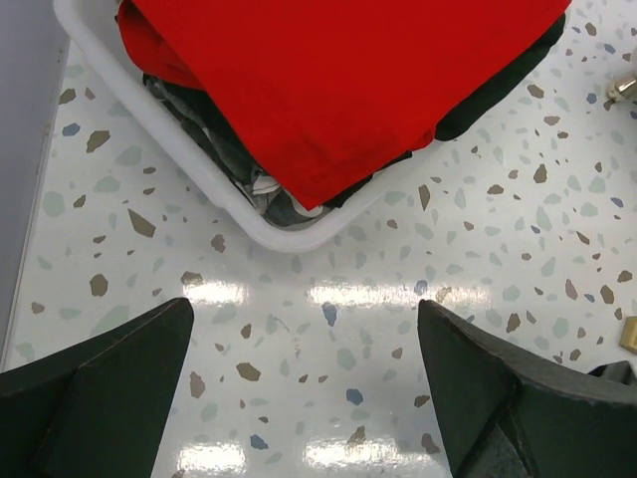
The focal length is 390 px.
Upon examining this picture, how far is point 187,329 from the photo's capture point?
14.3cm

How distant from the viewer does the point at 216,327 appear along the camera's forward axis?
0.33m

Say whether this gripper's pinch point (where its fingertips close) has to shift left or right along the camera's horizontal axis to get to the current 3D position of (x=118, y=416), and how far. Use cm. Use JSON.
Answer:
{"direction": "left", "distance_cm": 4.2}

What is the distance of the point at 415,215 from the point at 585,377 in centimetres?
30.9

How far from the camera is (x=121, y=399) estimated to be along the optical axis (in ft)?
0.31

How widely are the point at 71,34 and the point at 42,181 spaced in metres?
0.14

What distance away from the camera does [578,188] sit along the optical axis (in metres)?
0.41

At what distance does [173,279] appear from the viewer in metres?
0.33

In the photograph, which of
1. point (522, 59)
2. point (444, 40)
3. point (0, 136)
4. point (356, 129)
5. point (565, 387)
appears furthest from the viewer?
point (0, 136)

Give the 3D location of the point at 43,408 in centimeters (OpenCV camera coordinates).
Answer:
(-5.0, 3.0, 6.8)

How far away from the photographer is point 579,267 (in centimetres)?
39.0

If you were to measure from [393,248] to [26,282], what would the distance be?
316 millimetres

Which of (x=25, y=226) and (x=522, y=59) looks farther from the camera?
(x=25, y=226)

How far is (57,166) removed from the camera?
34.0cm

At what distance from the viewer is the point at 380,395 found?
33.3 cm

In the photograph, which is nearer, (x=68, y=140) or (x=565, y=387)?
(x=565, y=387)

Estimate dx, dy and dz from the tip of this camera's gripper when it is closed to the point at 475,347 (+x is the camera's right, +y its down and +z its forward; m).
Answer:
(0.045, 0.001, -0.053)

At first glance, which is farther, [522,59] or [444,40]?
[522,59]

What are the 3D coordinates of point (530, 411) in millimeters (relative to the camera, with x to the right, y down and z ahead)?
(37, 31, 70)

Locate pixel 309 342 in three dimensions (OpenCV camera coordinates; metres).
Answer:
(-0.014, 0.086, 0.336)

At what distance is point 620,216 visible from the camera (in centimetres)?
41.2

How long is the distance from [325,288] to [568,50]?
16.16 inches

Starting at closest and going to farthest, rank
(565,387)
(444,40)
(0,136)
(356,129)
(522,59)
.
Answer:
(565,387) → (356,129) → (444,40) → (522,59) → (0,136)

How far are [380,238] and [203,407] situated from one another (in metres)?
0.21

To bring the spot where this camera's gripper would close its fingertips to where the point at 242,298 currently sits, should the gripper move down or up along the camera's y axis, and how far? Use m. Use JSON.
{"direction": "down", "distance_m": 0.024}

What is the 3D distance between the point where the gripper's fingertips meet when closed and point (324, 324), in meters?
0.20

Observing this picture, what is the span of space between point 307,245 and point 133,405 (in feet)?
0.53
